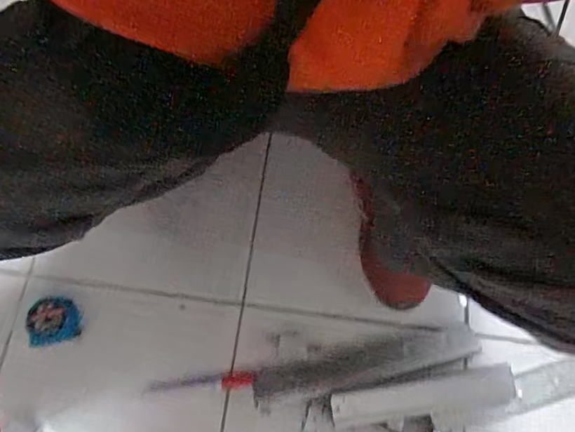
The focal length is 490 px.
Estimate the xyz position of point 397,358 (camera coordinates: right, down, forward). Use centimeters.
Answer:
(13.8, 17.8, 61.1)

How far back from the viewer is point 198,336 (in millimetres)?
651

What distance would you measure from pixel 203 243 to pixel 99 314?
6.45 inches

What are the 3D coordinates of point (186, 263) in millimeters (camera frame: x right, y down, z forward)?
(-140, 66, 677)

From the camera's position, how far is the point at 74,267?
0.647 metres

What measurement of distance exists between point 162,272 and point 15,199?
311mm

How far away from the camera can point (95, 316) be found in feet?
2.114

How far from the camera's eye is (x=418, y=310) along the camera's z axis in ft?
2.089

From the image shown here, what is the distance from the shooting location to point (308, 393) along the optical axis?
597 millimetres

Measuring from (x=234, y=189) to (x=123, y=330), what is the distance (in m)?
0.243

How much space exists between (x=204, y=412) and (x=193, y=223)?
249mm

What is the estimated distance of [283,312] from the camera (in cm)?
65.3

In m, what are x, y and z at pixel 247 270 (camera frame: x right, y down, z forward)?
(-0.056, 0.075, 0.677)

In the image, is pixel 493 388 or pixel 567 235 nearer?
pixel 567 235

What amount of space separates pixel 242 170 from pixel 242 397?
30.7 centimetres

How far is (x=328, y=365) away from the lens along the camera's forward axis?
608 mm

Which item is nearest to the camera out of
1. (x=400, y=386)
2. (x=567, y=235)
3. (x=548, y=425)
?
(x=567, y=235)

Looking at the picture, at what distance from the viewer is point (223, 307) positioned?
662mm

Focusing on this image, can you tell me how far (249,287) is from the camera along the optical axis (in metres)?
0.669

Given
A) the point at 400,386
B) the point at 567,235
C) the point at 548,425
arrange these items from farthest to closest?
the point at 548,425 > the point at 400,386 > the point at 567,235

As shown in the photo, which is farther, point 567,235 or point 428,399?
point 428,399

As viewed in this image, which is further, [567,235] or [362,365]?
[362,365]

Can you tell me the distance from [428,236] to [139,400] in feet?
1.430
